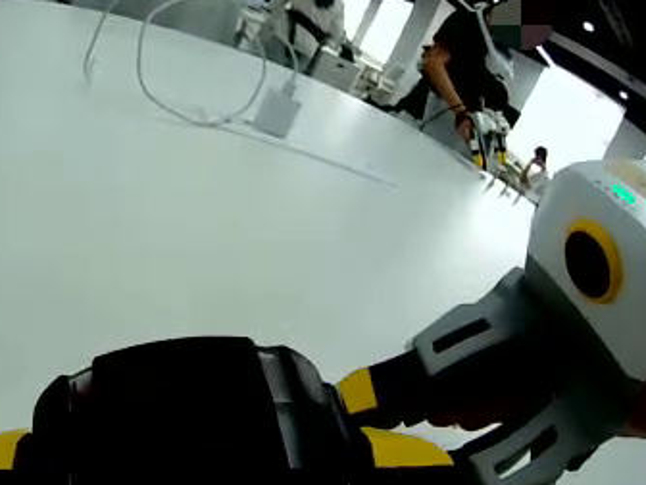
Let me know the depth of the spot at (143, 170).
~298 mm.

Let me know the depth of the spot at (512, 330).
~151 mm.

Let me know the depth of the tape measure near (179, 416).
~70 mm.

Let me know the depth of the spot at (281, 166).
~447 mm.

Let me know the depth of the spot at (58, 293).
~170 mm.

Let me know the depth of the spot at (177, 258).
~241 mm.

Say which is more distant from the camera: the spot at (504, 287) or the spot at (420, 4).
The spot at (420, 4).

